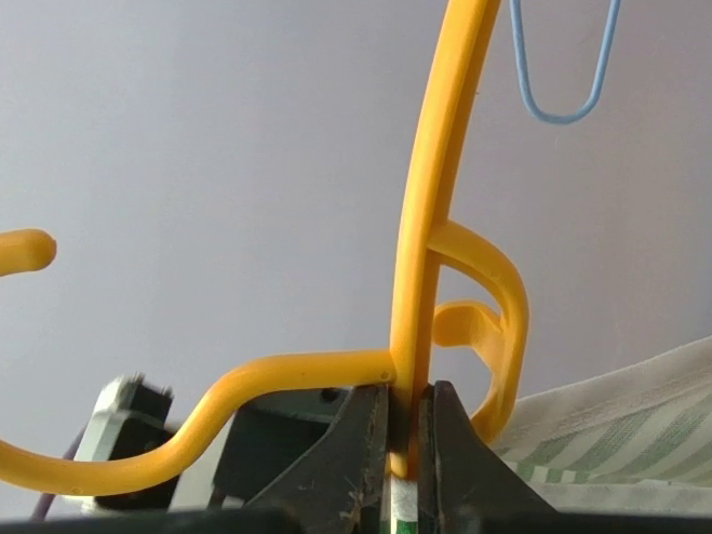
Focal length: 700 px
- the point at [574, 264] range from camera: 76 centimetres.
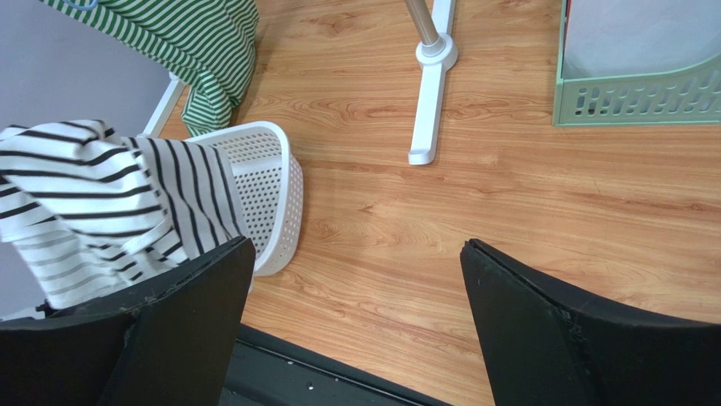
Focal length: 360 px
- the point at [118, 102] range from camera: 83 centimetres.
